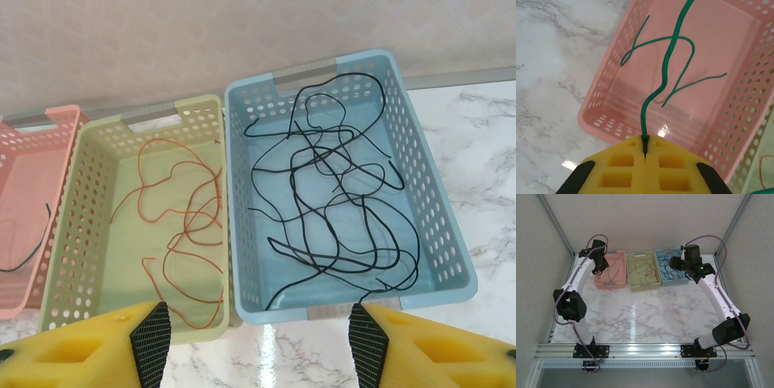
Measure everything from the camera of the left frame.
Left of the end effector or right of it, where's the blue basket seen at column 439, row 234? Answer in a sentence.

To reach the blue basket seen at column 439, row 234, the hand has to go right.

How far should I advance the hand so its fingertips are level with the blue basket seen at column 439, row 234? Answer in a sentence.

Only counting the approach direction, the blue basket seen at column 439, row 234 is forward of the fingertip plane by 19.5 cm.

